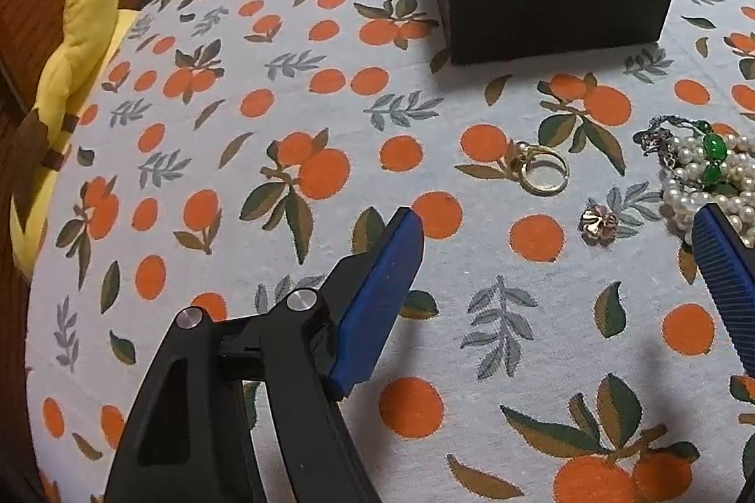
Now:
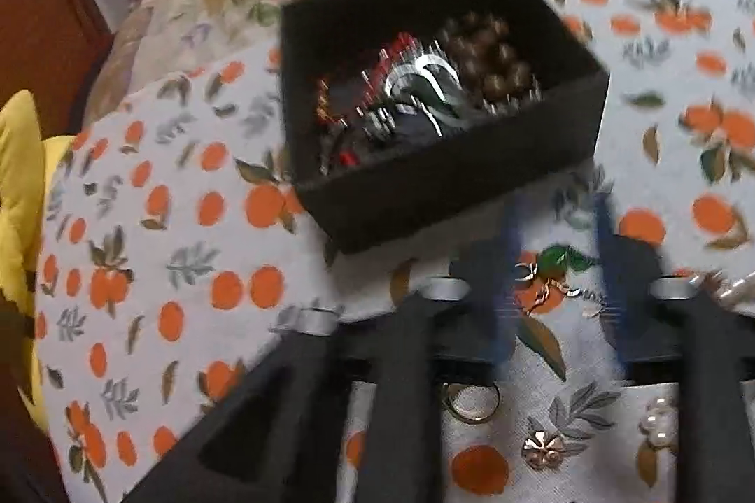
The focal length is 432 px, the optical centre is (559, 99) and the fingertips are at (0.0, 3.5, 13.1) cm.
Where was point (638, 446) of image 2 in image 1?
[679, 245]
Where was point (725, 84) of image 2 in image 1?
out of view
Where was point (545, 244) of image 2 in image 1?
[616, 84]
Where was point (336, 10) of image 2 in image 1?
out of view
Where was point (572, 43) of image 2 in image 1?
out of view
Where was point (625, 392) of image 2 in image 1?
[672, 196]
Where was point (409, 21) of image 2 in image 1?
out of view
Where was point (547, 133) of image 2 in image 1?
[629, 4]
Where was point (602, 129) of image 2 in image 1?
[665, 30]
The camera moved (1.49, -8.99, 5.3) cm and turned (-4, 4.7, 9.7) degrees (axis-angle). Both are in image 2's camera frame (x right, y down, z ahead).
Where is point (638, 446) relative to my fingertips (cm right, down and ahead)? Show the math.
Same point in image 1: (679, 245)
Lens distortion: too large to triangulate
Depth ~ 12.0 cm
Right of the camera ~ 3.0 cm
Down from the camera ~ 12.9 cm
From the fingertips = (right, down, depth) - fingertips = (3.0, 12.9, 12.0) - (0.0, 3.5, 13.1) = (3.0, 9.4, -1.1) cm
Between the fingers? no
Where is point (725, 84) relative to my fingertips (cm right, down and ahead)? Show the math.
Same point in image 1: out of view, so can't triangulate
Depth ~ 25.4 cm
Right of the camera ~ 10.4 cm
Down from the camera ~ -0.9 cm
From the fingertips = (right, down, depth) - fingertips = (10.4, -0.9, 25.4) - (0.0, 3.5, 13.1) = (10.4, -4.4, 12.3) cm
Between the fingers? no
